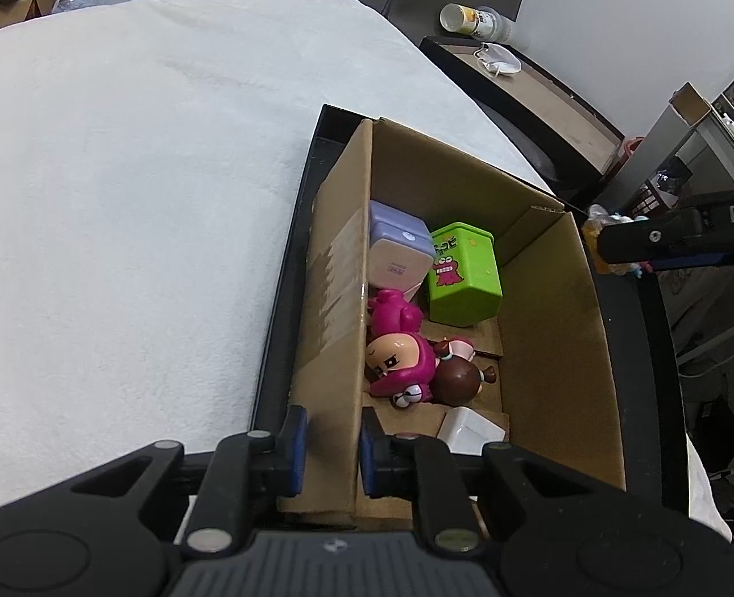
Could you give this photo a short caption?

A robot gripper grips the edge of a cardboard box holding small toys and colourful containers.

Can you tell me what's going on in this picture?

A dark gripper is positioned around the wall of an open cardboard box with toy figures, a green container and a lavender one inside, next to a white-covered table.

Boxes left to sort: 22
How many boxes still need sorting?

22 boxes

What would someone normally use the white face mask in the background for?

Covering the nose and mouth

Could you estimate how far the point at (555, 334) is from the camera?

243 mm

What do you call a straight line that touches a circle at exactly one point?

It is called a tangent.

